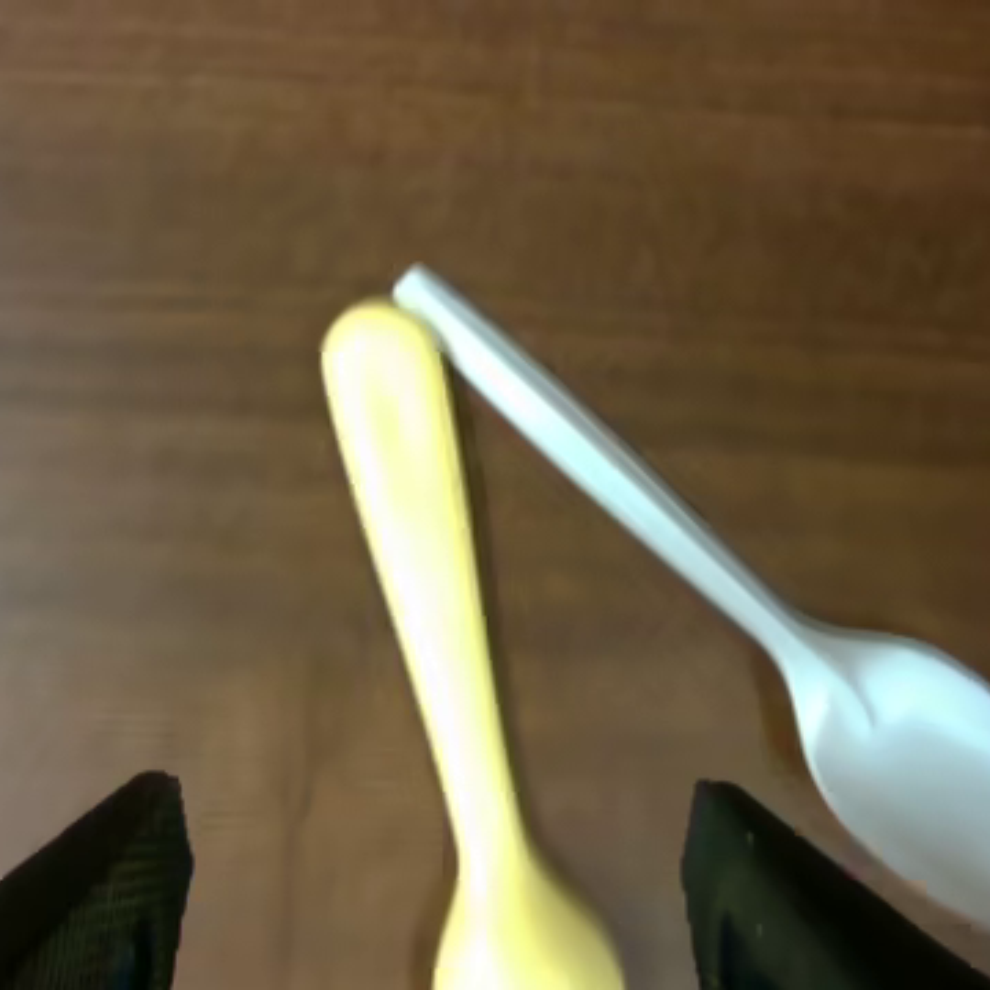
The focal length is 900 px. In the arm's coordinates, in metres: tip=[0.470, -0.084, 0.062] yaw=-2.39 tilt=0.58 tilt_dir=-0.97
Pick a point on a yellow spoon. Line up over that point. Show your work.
Yellow spoon: at (438, 606)
Going straight down, the gripper lands at: (399, 734)
Offset right in the picture ≈ 0.007 m
Offset up in the picture ≈ 0.024 m
Picture right, in the arm's axes = (cos(yaw), sin(yaw)) = (cos(-2.39), sin(-2.39)) = (-0.731, -0.683)
Picture up, in the arm's axes = (-sin(yaw), cos(yaw)) = (0.683, -0.731)
Move = offset right × picture right + offset up × picture up = 0.007 × (-0.731, -0.683) + 0.024 × (0.683, -0.731) = (0.011, -0.022) m
New position = tip + move = (0.470, -0.084) + (0.011, -0.022) = (0.481, -0.106) m
Length of the move = √(0.011² + (-0.022)²) = 0.025 m
Lined up to begin with (within 0.02 m)? 0.025 ≥ 0.02, so no
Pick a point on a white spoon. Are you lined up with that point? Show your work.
White spoon: at (884, 743)
Going straight down, the gripper lands at: (399, 734)
Offset right in the picture ≈ 0.091 m
Offset up in the picture ≈ -0.002 m
Picture right, in the arm's axes = (cos(yaw), sin(yaw)) = (cos(-2.39), sin(-2.39)) = (-0.731, -0.683)
Picture up, in the arm's axes = (-sin(yaw), cos(yaw)) = (0.683, -0.731)
Move = offset right × picture right + offset up × picture up = 0.091 × (-0.731, -0.683) + (-0.002) × (0.683, -0.731) = (-0.068, -0.061) m
New position = tip + move = (0.470, -0.084) + (-0.068, -0.061) = (0.402, -0.145) m
Length of the move = √((-0.068)² + (-0.061)²) = 0.091 m
Lined up (within 0.02 m)? 0.091 ≥ 0.02, so no
